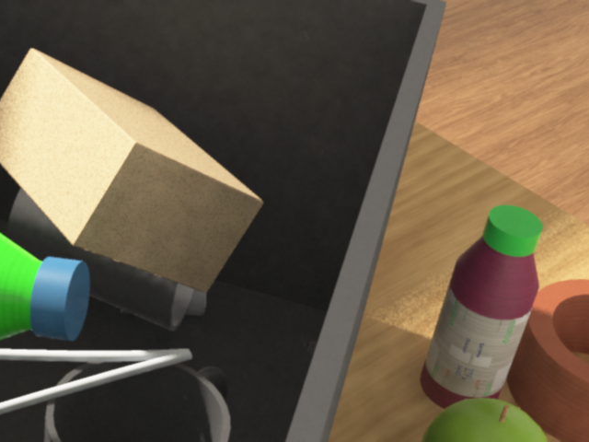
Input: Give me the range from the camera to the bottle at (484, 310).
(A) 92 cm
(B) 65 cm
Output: (B)
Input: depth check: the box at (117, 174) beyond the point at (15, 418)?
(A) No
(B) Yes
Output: (A)
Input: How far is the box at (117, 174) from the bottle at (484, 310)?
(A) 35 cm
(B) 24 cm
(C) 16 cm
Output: (B)
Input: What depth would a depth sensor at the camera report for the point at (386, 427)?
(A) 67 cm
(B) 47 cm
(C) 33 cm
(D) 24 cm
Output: (A)
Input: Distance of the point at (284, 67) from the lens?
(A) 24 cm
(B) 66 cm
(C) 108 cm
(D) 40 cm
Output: (B)
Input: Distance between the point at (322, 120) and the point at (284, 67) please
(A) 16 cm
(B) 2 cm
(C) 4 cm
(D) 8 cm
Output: (C)
